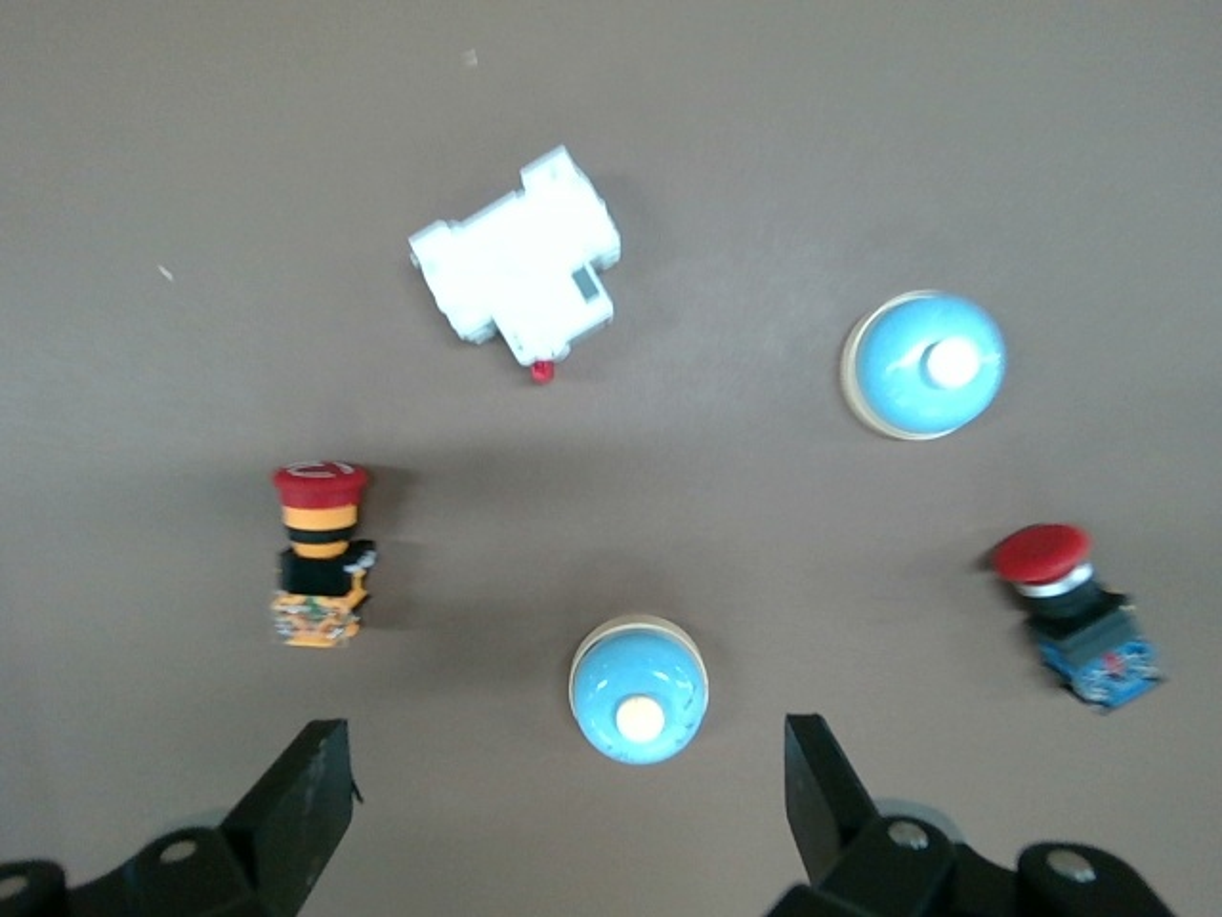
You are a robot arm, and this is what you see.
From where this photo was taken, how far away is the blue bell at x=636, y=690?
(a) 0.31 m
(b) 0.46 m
(a) 0.31 m
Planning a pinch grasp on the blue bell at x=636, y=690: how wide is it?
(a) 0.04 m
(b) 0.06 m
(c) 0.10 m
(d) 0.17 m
(b) 0.06 m
